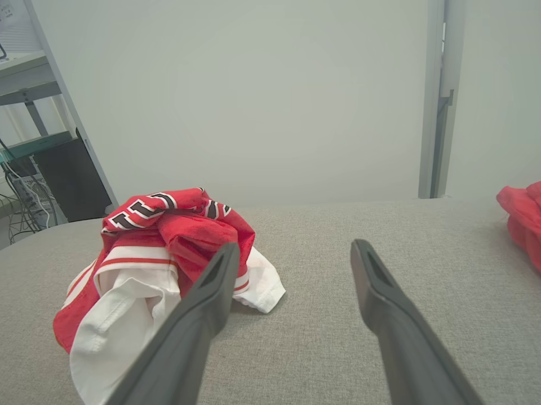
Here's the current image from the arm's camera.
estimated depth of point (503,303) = 0.218 m
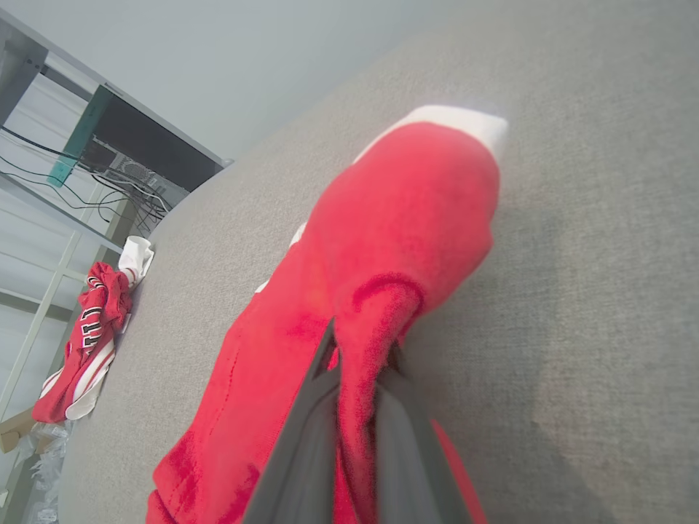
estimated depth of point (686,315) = 0.099 m
